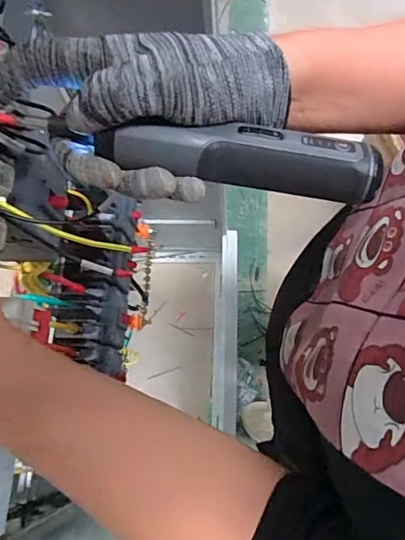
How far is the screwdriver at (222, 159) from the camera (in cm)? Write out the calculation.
Opposite edges: (96, 133), (381, 180)
Real size across the line of sight ≈ 15.7 cm
Size in pixels = √((381 − 96)² + (180 − 133)²) = 289 px
Focal length ≈ 480 px
Depth = focal length × real size ÷ size in pixels = 480 × 15.7 ÷ 289 = 26.1 cm
